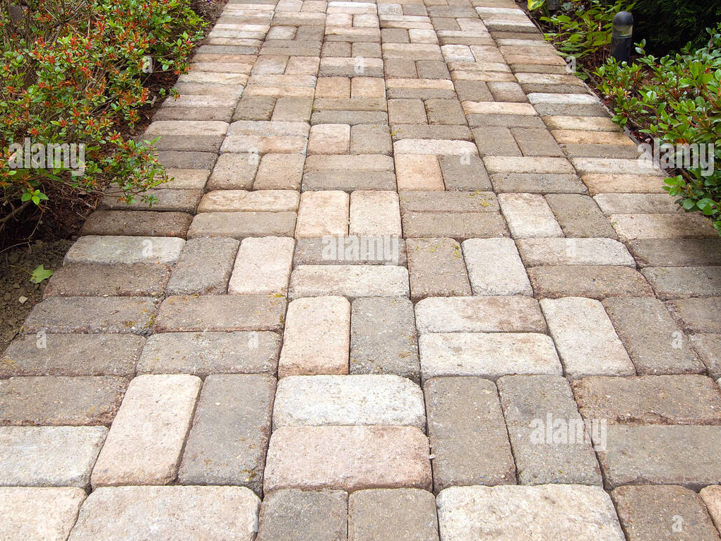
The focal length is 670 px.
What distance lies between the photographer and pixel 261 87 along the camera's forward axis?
3.83 m

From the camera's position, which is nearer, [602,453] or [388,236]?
[602,453]

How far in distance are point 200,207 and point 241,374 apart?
103 cm

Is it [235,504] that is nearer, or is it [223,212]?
[235,504]

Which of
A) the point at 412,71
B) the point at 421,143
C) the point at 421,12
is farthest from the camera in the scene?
the point at 421,12

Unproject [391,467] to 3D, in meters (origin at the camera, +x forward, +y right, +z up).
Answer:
(1.53, 0.07, -0.45)

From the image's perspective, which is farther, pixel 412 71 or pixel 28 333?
pixel 412 71

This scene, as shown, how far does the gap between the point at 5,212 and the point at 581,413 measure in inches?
82.8

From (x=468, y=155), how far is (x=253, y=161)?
980 mm

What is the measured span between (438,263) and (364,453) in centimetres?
90

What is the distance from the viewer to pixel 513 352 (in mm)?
1902

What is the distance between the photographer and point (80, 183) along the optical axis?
234cm

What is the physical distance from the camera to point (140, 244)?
2404 millimetres

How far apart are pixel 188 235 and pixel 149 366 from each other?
740 mm

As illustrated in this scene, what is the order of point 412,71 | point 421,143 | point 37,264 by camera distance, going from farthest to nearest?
1. point 412,71
2. point 421,143
3. point 37,264

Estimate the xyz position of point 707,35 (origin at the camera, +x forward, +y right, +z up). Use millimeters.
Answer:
(3909, 1996, 1351)

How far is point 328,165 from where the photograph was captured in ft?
9.82

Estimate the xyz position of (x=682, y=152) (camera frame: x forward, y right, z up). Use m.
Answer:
(2.84, 1.35, 0.50)

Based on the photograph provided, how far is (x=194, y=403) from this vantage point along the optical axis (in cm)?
171

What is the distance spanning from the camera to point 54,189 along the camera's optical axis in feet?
8.18

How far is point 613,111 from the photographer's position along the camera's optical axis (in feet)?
12.0

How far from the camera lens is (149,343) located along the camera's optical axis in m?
1.92

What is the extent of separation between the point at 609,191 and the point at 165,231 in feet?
5.88
